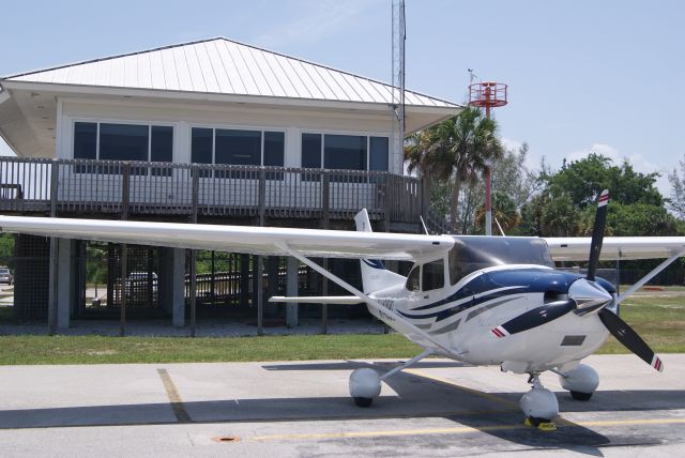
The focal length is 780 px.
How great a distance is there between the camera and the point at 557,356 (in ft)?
27.3

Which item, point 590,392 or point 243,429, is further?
point 590,392

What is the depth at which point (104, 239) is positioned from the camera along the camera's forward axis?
10367 millimetres

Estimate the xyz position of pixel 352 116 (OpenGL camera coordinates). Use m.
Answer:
(0.28, 3.09, -21.23)

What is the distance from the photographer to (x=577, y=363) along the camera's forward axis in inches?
341

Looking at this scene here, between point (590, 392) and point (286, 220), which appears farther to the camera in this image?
point (286, 220)

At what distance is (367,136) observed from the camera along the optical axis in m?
21.5

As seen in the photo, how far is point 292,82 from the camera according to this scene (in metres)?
21.4

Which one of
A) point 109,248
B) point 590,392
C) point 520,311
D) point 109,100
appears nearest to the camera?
point 520,311

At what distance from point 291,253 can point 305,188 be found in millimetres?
9963

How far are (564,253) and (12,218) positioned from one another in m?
7.68

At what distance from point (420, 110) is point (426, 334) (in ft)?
39.0

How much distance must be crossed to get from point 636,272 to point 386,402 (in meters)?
43.4

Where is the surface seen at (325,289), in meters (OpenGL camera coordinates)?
(-0.40, -1.45, -18.59)

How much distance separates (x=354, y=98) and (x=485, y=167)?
1510cm

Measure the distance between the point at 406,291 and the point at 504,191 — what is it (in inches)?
2332

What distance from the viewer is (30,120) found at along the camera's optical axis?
23.6 m

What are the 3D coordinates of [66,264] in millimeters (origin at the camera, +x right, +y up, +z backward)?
(-6598, -858, -18562)

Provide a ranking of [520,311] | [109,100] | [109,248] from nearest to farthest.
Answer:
1. [520,311]
2. [109,100]
3. [109,248]

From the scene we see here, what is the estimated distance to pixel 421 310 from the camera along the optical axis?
1052cm

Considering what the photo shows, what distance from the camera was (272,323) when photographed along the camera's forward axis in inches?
819

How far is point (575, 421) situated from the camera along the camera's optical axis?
9.11 meters
